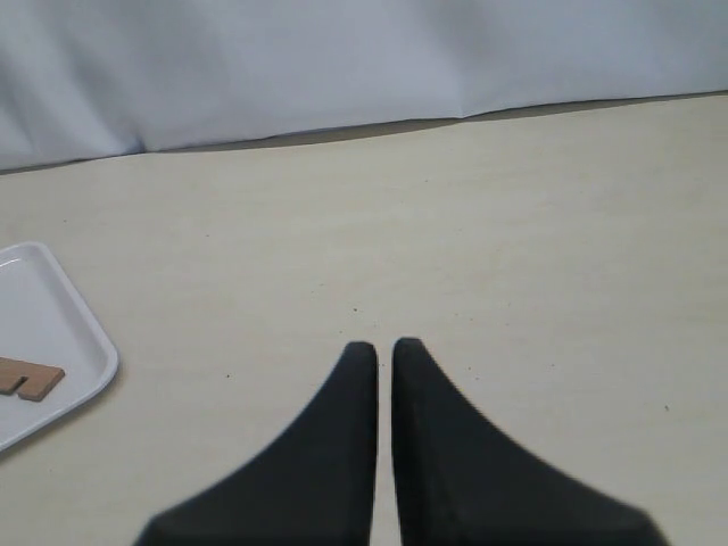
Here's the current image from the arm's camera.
**How far does the spot at pixel column 284, row 142 lie from the point of view of this shot? In m, please.**
0.673 m

**How far does the spot at pixel column 658, row 292 lie from the point of view of this shot? In m, please.**
0.385 m

**How far does the spot at pixel column 203, row 140 lie from the point of view of this shot? In m, please.**
0.677 m

